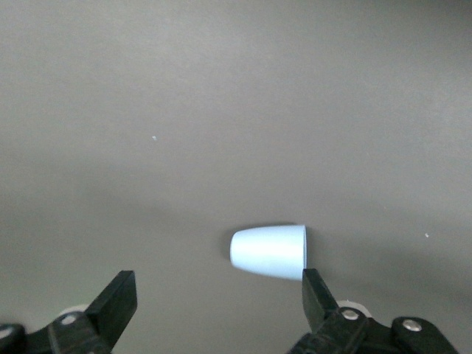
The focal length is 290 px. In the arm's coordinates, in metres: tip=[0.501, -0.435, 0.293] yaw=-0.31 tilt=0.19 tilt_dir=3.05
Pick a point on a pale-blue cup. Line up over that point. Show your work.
Pale-blue cup: pixel (270, 250)
Spot straight below the gripper: (266, 195)
Error right in the image ≈ 0.011 m
Error up in the image ≈ -0.067 m
Image right, in the arm's axes = (cos(yaw), sin(yaw)) = (cos(-0.31), sin(-0.31)) = (0.952, -0.305)
Image up, in the arm's axes = (-sin(yaw), cos(yaw)) = (0.305, 0.952)
Move = error right · image right + error up · image up = 0.011 · (0.952, -0.305) + (-0.067) · (0.305, 0.952) = (-0.010, -0.067) m
Target = tip + move = (0.501, -0.435) + (-0.010, -0.067) = (0.491, -0.502) m
Length of the move = √((-0.010)² + (-0.067)²) = 0.068 m
Lined up already (within 0.02 m)? 0.068 ≥ 0.02, so no
